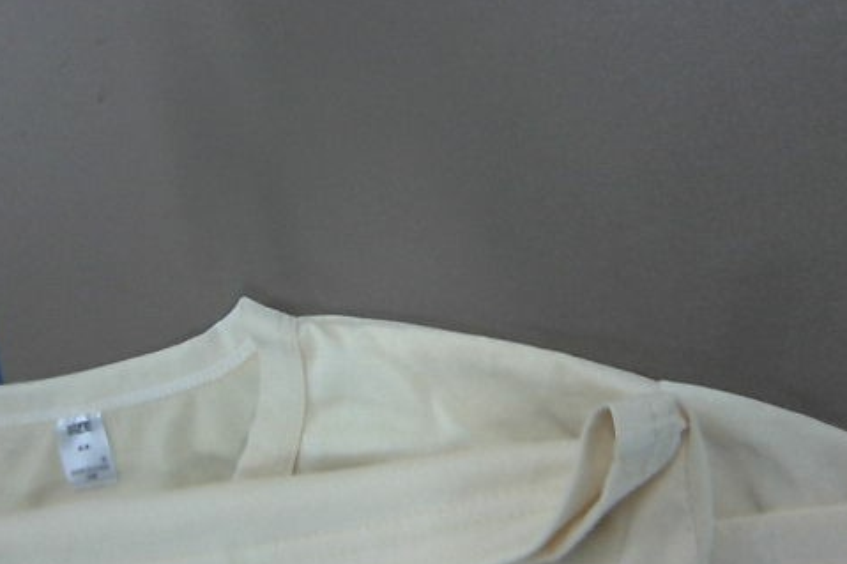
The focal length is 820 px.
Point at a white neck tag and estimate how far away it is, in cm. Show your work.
Location: (82, 439)
Opposite edges: (76, 416), (93, 485)
Span in pixels = sqrt((93 - 76)^2 + (485 - 416)^2) = 71 px
True span: about 2.5 cm
Distance = focal length * true span / span in pixels = 820 * 2.5 / 71 = 28.9 cm
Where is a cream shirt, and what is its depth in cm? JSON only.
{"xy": [338, 465], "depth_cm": 25.9}
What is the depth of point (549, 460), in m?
0.24
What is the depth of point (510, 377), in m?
0.24
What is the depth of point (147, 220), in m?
0.29
